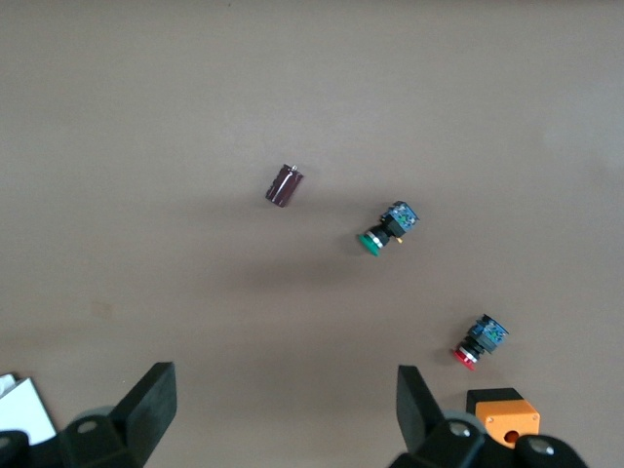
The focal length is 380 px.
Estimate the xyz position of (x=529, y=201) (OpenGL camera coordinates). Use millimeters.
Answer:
(306, 49, -532)

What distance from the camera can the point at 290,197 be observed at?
0.51 meters

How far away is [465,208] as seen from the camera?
1.742 ft

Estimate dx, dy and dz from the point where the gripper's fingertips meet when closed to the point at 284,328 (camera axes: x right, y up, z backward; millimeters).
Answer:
(-34, -77, -392)

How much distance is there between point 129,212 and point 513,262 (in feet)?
1.81

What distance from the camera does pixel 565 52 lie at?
496 millimetres

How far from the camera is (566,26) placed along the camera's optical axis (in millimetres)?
490

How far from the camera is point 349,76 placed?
494 mm

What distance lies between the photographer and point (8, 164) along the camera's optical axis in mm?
503

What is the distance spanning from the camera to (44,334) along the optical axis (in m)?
0.55

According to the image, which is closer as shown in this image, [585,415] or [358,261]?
[358,261]

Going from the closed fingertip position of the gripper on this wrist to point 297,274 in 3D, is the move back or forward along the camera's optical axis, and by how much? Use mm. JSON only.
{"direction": "forward", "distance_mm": 378}

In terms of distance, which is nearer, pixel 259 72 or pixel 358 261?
pixel 259 72

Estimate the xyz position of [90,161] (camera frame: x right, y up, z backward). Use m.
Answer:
(-0.302, 0.100, -0.504)

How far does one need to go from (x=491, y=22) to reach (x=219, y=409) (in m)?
0.67

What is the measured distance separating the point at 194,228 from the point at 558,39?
0.55 m

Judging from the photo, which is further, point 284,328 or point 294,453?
point 294,453

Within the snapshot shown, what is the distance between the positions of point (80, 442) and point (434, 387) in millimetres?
573

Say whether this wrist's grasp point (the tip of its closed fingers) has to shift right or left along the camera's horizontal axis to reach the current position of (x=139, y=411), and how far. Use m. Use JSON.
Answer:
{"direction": "left", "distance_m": 0.044}

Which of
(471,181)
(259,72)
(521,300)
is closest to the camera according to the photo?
(259,72)

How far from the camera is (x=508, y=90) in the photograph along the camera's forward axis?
503 mm

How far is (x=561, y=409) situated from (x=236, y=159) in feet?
2.08

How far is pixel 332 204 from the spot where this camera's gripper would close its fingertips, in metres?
0.38

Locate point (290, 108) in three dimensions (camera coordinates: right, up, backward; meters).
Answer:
(-0.032, 0.168, -0.499)

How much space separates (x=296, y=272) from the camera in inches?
21.30

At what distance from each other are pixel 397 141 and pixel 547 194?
0.753 ft

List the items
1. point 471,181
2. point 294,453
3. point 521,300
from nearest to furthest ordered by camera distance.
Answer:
point 471,181, point 521,300, point 294,453
